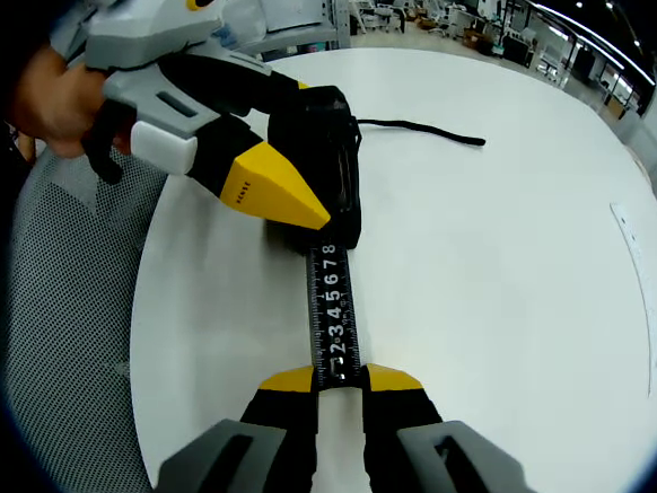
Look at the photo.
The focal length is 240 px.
depth at pixel x=490, y=228	150 mm
est. distance pixel x=159, y=230 to pixel x=141, y=217	55 mm
Distance (pixel x=408, y=273, pixel x=490, y=228)	79 mm
pixel x=542, y=213 to pixel x=365, y=333 straight line	192 mm
